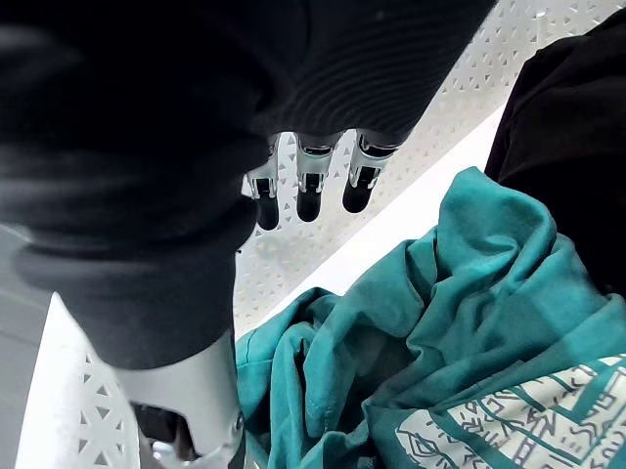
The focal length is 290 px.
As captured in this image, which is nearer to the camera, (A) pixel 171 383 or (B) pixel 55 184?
(B) pixel 55 184

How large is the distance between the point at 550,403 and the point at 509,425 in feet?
0.053

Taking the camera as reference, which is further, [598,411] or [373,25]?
[598,411]

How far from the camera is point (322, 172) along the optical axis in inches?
5.73

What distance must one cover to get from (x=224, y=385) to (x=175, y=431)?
14 millimetres

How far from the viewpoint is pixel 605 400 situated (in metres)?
0.092

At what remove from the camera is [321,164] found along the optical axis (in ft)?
0.454

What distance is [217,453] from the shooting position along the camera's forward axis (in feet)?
0.249

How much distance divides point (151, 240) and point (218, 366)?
3.6 cm

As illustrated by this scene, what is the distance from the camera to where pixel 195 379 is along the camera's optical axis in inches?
2.67

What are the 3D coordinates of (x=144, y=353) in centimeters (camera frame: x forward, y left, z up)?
(6.2, 3.4, -2.2)

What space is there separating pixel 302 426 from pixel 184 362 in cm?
9.5

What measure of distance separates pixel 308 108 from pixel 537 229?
0.115 meters

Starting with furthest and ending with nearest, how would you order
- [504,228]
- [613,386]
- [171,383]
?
1. [504,228]
2. [613,386]
3. [171,383]

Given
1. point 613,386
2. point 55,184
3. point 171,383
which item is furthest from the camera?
point 613,386

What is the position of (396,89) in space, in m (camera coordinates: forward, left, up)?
(0.066, -0.020, 0.035)

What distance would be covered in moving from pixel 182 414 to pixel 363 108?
84 millimetres

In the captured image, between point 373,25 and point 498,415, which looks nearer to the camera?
point 373,25

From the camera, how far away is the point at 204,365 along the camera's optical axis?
6.8 cm

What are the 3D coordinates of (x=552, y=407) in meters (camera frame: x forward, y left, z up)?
(0.102, -0.086, -0.057)

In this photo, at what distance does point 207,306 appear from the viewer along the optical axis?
0.063m

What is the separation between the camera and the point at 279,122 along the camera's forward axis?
65 mm

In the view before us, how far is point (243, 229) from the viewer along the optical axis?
6.1 centimetres
